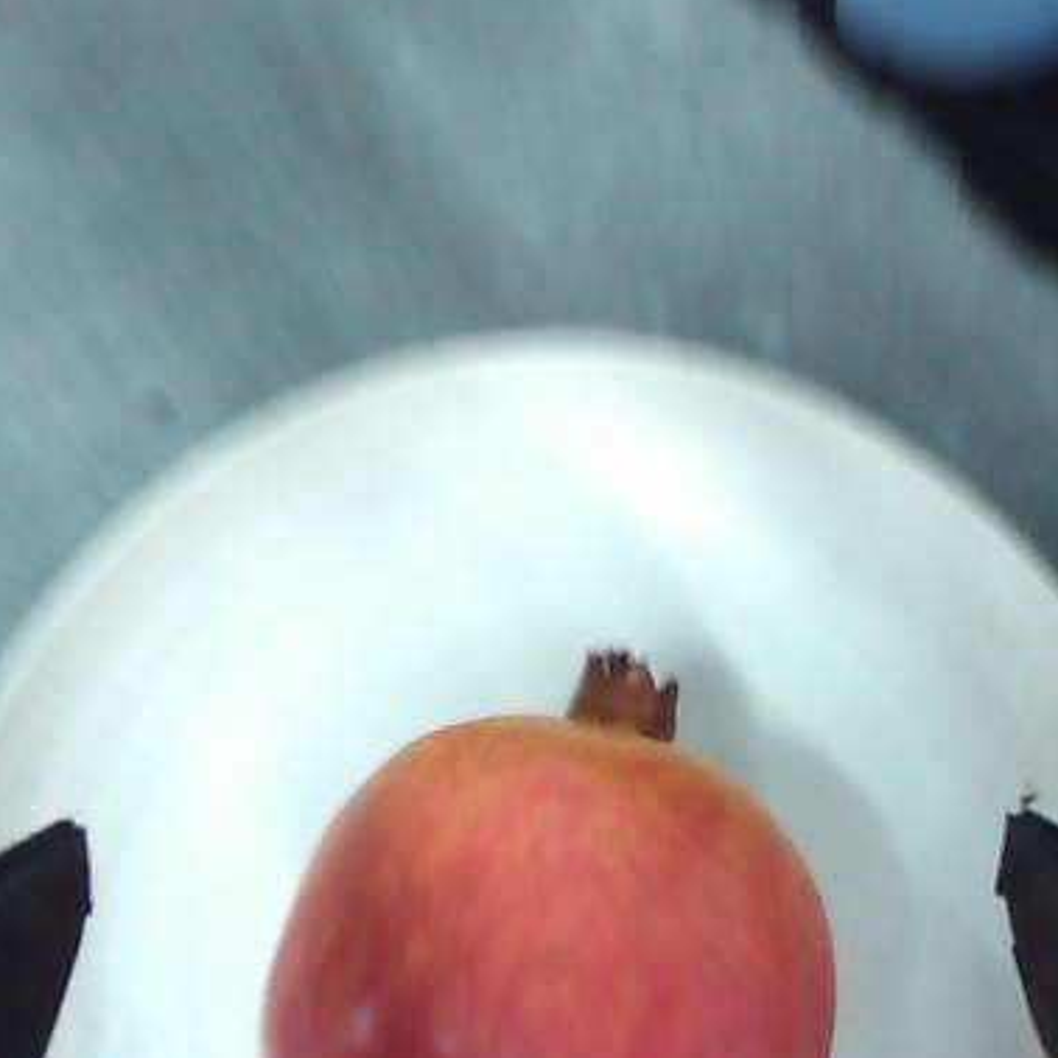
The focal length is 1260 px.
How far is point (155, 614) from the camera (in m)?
0.223
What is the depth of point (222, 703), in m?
0.230
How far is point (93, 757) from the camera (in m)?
0.223
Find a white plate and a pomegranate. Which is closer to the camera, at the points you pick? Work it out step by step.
White plate: pixel (396, 558), depth ≈ 23.6 cm
Pomegranate: pixel (552, 986), depth ≈ 13.6 cm
Depths: 13.6 < 23.6
Closer to the camera: pomegranate
